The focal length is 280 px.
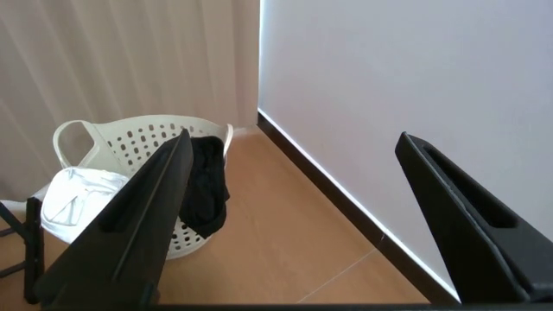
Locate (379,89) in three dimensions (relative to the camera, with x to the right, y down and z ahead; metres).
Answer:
(0.277, -0.182, 0.751)

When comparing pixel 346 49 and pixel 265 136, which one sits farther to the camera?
pixel 265 136

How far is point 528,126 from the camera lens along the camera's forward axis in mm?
504

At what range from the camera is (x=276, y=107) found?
1255 mm

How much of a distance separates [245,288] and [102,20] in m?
0.91

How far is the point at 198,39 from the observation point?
102.4 cm

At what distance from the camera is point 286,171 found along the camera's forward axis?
122.2 cm

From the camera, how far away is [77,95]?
3.053ft

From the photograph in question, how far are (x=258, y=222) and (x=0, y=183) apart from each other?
0.89m

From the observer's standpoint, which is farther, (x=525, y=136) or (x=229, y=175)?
(x=229, y=175)

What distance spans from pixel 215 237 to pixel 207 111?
0.57 m

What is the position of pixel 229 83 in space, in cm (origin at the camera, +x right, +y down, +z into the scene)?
(-20.5, -32.1, 121.7)

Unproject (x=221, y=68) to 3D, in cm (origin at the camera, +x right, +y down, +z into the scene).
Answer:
(-22.7, -36.5, 115.4)

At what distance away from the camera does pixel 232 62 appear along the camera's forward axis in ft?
3.81

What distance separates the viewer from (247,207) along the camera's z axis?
42.01 inches

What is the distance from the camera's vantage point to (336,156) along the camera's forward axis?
3.296 feet

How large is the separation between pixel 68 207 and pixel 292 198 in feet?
2.39

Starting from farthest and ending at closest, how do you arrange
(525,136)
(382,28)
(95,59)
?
1. (95,59)
2. (382,28)
3. (525,136)

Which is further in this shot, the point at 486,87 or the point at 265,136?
the point at 265,136

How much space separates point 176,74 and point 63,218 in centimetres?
64.5

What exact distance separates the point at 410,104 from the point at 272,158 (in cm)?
70.2

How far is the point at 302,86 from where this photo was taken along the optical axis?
1033mm

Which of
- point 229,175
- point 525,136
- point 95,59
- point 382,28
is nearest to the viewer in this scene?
point 525,136
